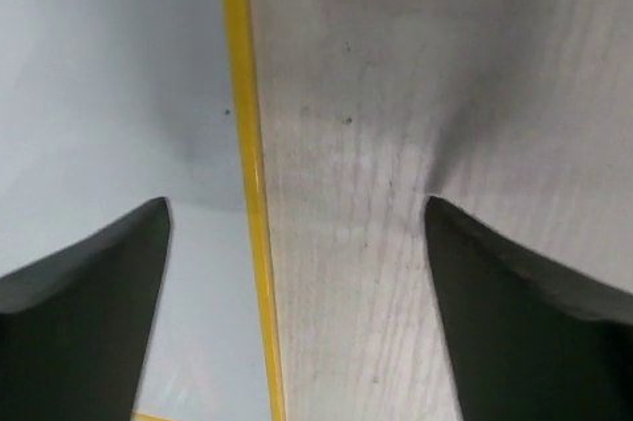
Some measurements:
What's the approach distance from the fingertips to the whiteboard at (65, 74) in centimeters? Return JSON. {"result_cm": 3.6}
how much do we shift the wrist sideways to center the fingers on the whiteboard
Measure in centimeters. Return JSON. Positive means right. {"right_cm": -7.0}
